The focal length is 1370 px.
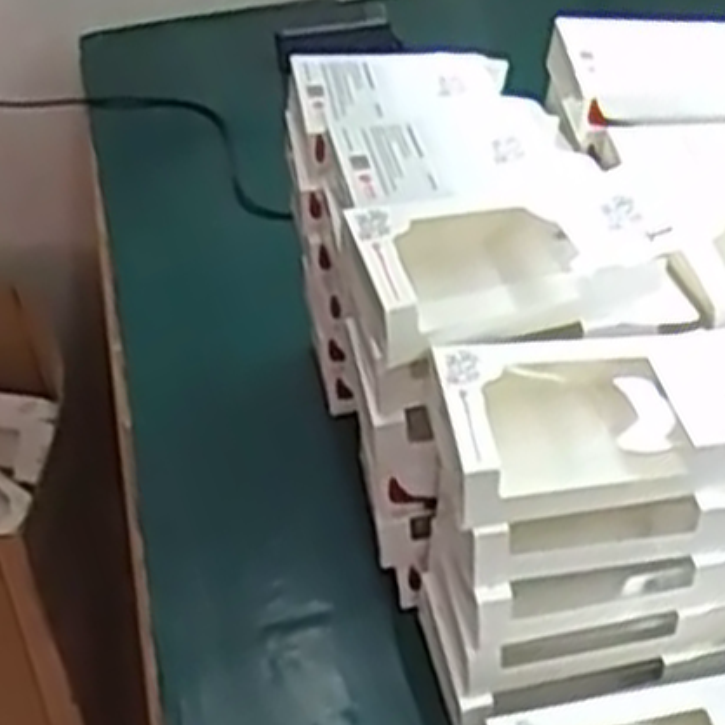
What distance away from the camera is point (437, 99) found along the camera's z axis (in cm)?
91.0

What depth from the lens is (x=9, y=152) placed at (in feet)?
5.23

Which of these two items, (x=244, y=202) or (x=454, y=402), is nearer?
(x=454, y=402)

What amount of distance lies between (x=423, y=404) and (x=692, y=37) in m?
0.35

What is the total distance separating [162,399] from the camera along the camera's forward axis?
3.960 feet

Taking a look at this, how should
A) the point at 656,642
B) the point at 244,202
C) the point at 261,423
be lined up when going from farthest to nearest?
the point at 244,202 → the point at 261,423 → the point at 656,642

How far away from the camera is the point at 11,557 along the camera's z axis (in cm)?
145.4

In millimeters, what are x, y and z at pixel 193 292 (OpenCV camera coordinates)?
(-154, -65, 1265)

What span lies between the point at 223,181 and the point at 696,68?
21.82 inches

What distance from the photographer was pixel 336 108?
0.91 meters

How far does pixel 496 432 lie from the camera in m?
0.72

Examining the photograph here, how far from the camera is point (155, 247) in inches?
52.46

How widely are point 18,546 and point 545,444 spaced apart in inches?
33.81

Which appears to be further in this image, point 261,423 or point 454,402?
point 261,423

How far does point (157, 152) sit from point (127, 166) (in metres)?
0.04

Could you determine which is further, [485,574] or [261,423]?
[261,423]

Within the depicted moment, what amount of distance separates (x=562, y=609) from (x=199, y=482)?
0.43 m

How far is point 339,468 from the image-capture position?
1.01m

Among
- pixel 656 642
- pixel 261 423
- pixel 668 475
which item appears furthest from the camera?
pixel 261 423

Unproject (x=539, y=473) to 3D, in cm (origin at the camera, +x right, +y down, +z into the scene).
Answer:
(9.0, 5.5, 69.8)

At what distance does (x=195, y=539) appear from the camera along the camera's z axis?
1.04m

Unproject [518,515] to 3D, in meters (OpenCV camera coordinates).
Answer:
(0.079, 0.076, 0.695)

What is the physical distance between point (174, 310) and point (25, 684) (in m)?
0.52
